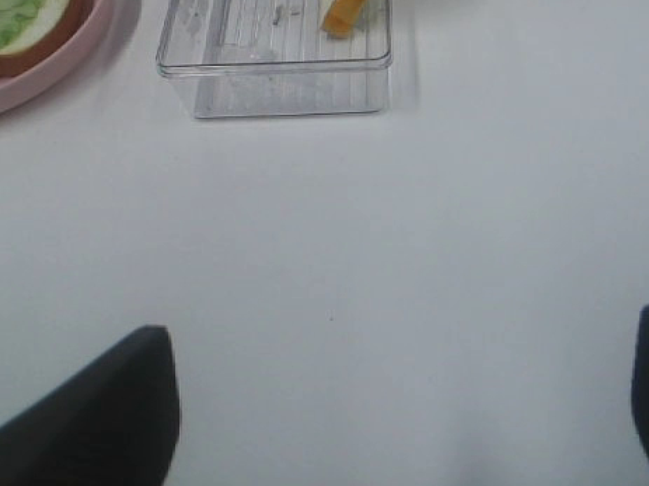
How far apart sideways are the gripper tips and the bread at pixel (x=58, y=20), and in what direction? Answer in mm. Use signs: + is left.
206
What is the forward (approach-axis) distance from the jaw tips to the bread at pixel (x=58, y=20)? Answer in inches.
14
